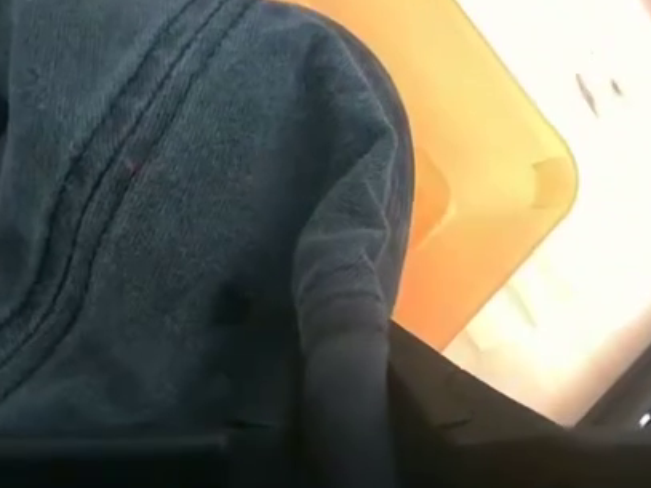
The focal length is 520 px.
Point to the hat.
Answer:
[42, 186]

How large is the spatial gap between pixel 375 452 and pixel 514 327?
22.2cm

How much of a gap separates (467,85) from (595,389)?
0.621 ft

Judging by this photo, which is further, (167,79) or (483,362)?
(483,362)

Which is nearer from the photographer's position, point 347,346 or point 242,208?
point 347,346

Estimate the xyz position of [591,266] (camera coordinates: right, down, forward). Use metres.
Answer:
(0.144, 0.012, 0.298)

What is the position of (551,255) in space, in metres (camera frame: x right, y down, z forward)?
(0.119, 0.006, 0.288)

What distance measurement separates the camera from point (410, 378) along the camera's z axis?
7.4cm

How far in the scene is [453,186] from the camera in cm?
23.1

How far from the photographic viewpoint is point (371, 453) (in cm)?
7.3

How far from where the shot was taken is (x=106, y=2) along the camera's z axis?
12.7cm

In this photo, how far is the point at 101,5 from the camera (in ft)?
0.42

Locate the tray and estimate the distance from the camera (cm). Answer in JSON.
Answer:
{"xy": [474, 186], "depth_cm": 22.8}

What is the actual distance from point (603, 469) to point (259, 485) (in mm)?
24

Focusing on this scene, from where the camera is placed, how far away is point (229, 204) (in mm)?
127

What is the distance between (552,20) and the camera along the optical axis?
0.957 feet

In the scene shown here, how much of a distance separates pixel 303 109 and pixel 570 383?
0.23m

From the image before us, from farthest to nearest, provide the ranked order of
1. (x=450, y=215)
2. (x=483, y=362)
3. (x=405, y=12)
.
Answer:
(x=483, y=362), (x=450, y=215), (x=405, y=12)

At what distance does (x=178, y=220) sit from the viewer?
125 mm
